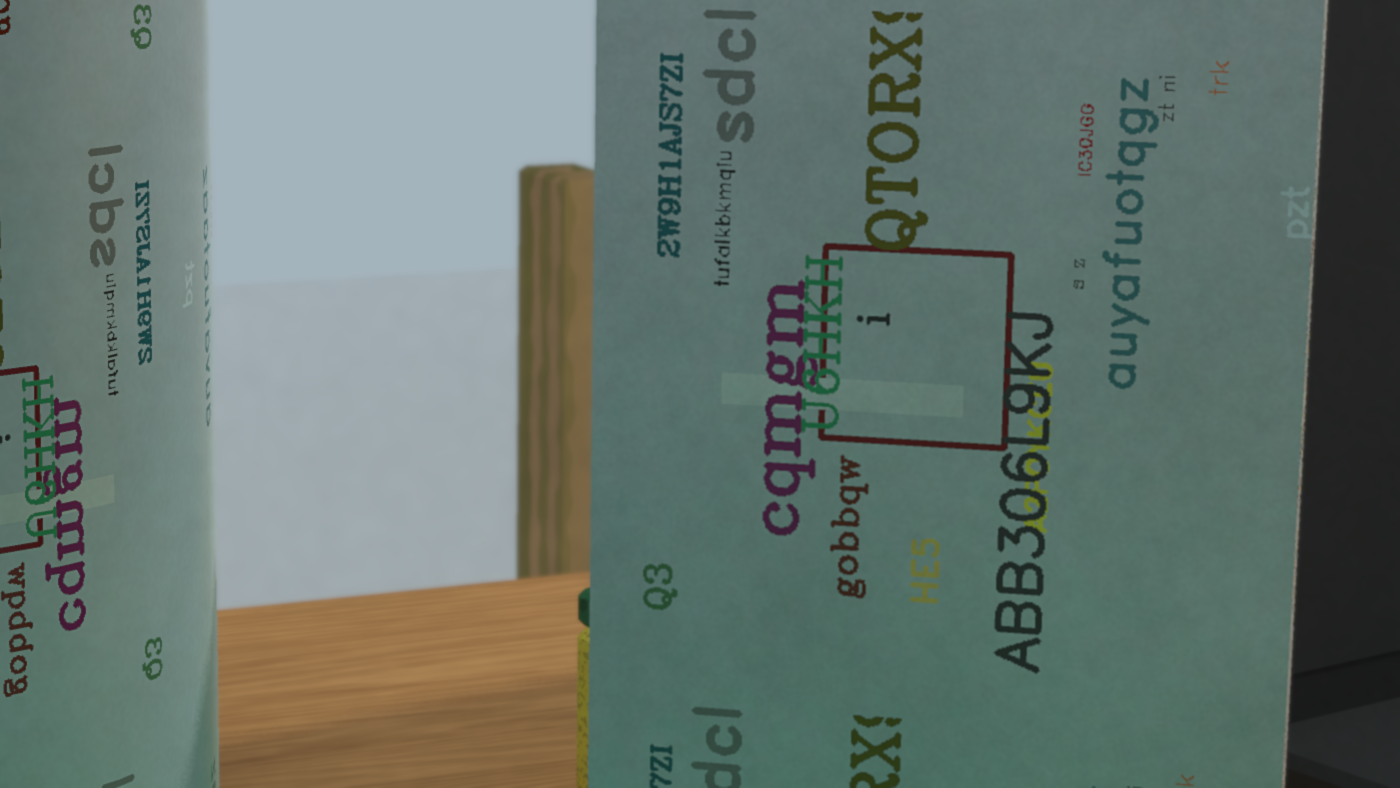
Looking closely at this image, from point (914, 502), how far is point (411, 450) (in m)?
3.497

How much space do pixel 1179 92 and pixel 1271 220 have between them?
0.068ft

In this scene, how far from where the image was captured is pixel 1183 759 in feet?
1.470

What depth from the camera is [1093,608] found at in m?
0.447

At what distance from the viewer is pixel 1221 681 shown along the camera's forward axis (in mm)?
445

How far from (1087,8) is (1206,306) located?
4.3 cm

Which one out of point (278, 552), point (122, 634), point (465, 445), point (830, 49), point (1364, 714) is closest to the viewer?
point (122, 634)

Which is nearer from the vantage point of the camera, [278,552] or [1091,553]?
[1091,553]

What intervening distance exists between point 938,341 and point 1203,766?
0.225 ft

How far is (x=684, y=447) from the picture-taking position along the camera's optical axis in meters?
0.454

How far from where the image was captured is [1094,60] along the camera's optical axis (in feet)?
1.418

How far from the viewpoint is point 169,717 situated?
380 mm

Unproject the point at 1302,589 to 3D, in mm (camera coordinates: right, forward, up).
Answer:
(105, 573, -34)

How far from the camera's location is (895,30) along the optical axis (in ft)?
1.432

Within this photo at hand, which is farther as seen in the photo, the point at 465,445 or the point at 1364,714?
the point at 465,445

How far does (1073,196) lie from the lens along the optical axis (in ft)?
1.431

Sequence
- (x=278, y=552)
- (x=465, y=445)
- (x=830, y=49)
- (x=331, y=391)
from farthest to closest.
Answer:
(x=331, y=391) > (x=465, y=445) > (x=278, y=552) > (x=830, y=49)

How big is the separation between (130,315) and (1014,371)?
132 mm

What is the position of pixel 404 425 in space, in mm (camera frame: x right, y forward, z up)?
(-366, 4063, -39)

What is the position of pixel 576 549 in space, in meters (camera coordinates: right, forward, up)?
(-0.083, 2.212, -0.105)

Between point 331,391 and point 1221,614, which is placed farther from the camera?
point 331,391

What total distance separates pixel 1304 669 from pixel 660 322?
17.6cm

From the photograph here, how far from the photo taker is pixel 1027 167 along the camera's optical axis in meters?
0.437
